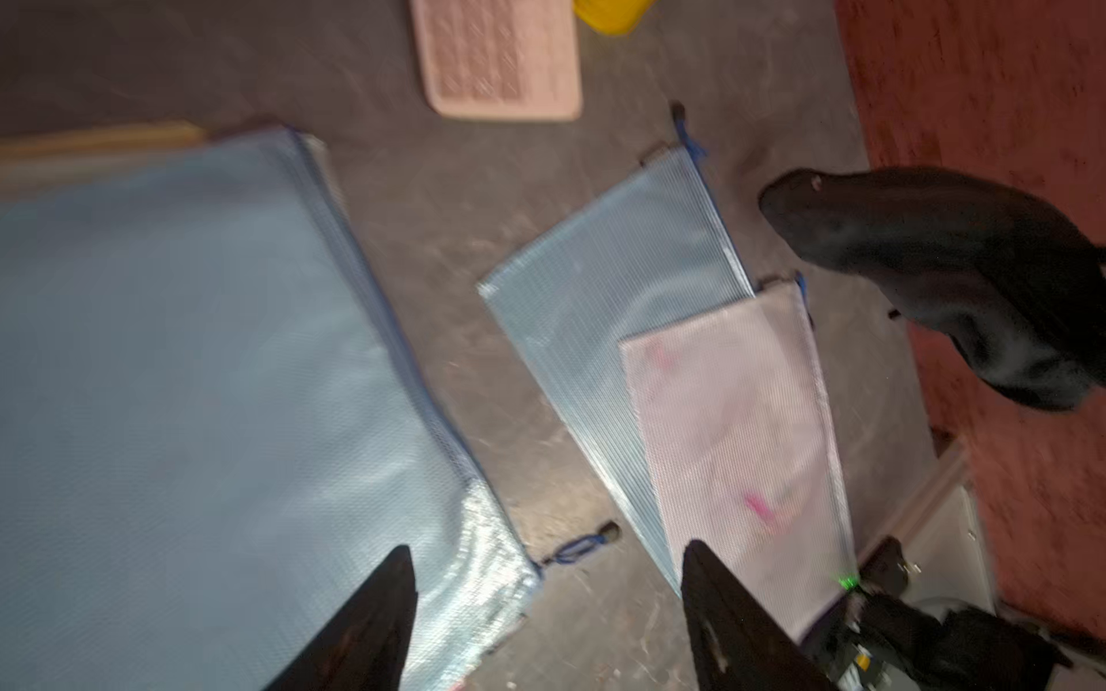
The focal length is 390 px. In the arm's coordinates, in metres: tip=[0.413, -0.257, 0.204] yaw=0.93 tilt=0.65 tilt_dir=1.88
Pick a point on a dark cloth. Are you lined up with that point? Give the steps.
Dark cloth: at (981, 262)
Spot straight below the gripper: (439, 434)
Gap right in the image ≈ 0.322 m
Gap up in the image ≈ 0.105 m
Image right, in the arm's axes = (cos(yaw), sin(yaw)) = (cos(0.93), sin(0.93)) = (0.598, 0.802)
Image up, in the arm's axes = (-sin(yaw), cos(yaw)) = (-0.802, 0.598)
Move = gap right × image right + gap up × image up = 0.322 × (0.598, 0.802) + 0.105 × (-0.802, 0.598) = (0.108, 0.321) m
New position = tip + move = (0.413, -0.257) + (0.108, 0.321) = (0.521, 0.064) m
Length of the move = √(0.108² + 0.321²) = 0.339 m
Lined up (within 0.02 m)? 0.339 ≥ 0.02, so no
